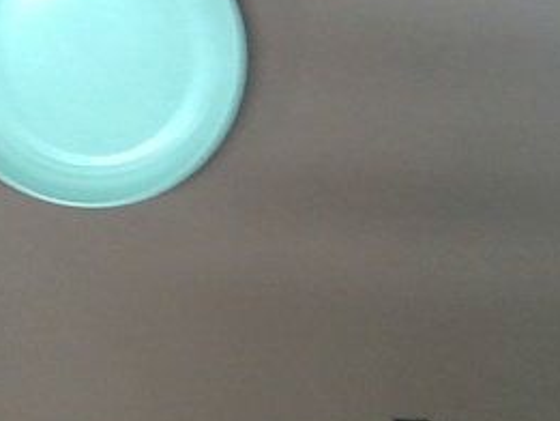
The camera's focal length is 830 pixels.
lens-to-point at (168, 288) distance	60.1 cm
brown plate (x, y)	Not in frame
the point at (352, 419) observed depth	65.1 cm
